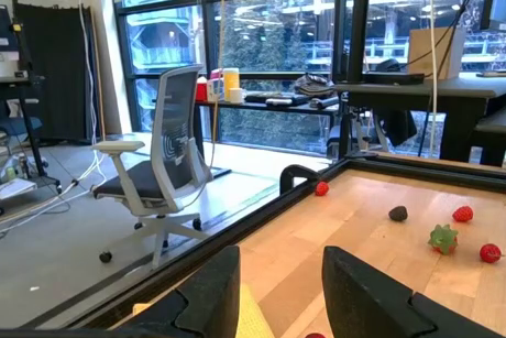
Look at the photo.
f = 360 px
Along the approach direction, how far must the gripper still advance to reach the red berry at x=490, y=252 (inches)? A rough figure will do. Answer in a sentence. The red berry at x=490, y=252 lies ahead of the gripper tips, along the gripper axis, by 12 inches.
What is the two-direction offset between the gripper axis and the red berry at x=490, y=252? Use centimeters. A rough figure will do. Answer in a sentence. In the gripper's own frame, pointing the fingers straight at the red berry at x=490, y=252 calls for a shift of 29 centimeters right and 16 centimeters down.
